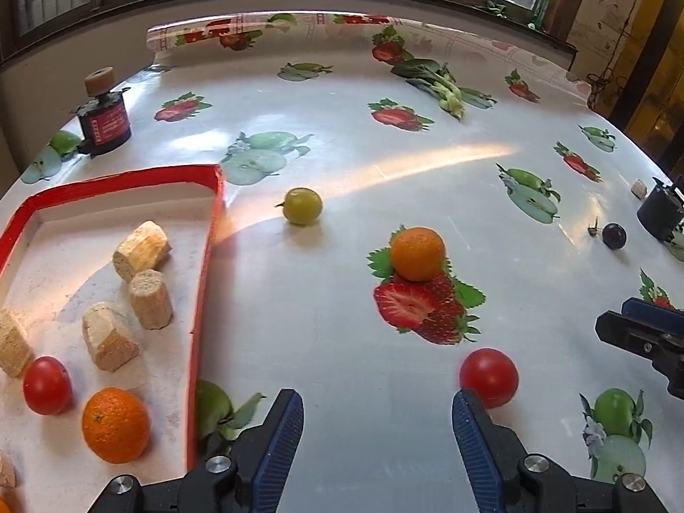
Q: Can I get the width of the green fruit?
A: approx. 1.1 in
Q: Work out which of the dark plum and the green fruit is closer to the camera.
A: the green fruit
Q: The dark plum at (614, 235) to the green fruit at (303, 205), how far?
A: approx. 11.7 in
